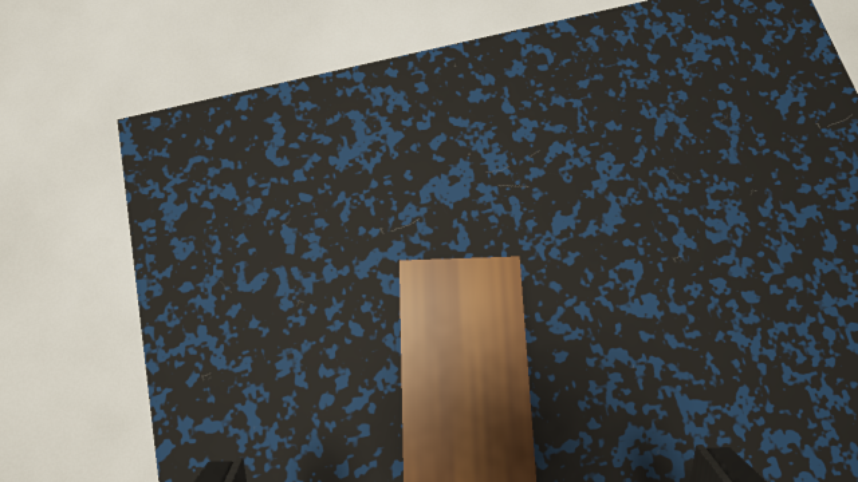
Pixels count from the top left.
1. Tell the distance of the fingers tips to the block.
1.8 inches
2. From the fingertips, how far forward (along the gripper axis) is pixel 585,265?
3.1 inches
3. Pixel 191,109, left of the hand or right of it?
left
